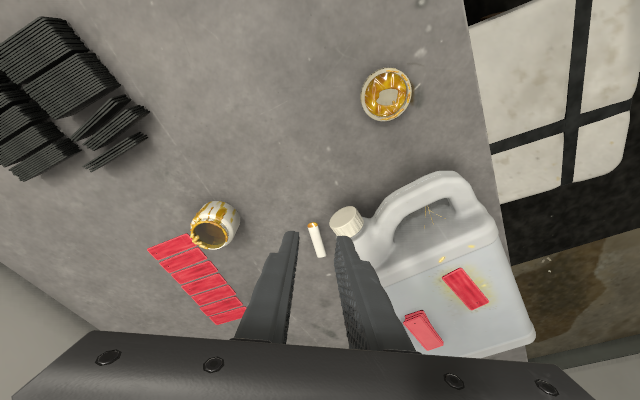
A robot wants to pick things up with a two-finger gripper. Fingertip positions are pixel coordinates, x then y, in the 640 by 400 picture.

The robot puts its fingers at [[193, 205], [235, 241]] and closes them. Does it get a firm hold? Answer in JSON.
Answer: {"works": true}

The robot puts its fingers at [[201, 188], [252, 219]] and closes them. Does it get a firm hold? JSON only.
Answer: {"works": false, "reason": "slips"}

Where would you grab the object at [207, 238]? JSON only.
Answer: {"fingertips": [[190, 209], [242, 235]]}

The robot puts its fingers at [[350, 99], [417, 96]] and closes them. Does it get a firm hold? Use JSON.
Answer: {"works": true}

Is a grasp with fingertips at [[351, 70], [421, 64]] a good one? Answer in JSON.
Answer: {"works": false, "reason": "slips"}

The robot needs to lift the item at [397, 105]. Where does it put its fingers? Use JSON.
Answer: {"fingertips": [[363, 123], [407, 61]]}

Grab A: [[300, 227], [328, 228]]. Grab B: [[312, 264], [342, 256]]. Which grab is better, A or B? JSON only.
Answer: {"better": "A", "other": "misses"}

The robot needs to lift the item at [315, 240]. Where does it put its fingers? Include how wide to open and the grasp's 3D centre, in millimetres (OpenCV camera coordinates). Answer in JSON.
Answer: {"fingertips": [[306, 240], [329, 236]], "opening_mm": 38, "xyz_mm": [-4, 63, 429]}

